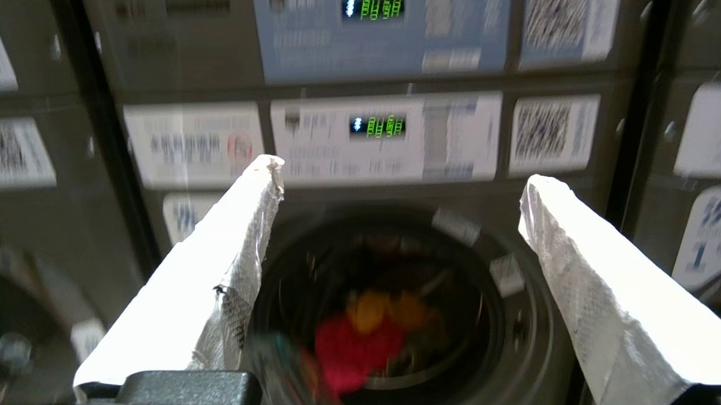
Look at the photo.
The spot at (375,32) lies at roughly 0.417 metres from the camera.
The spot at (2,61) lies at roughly 0.474 metres from the camera.
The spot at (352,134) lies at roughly 0.469 metres from the camera.
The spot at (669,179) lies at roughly 0.481 metres from the camera.
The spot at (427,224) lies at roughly 0.539 metres from the camera.
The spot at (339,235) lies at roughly 0.561 metres from the camera.
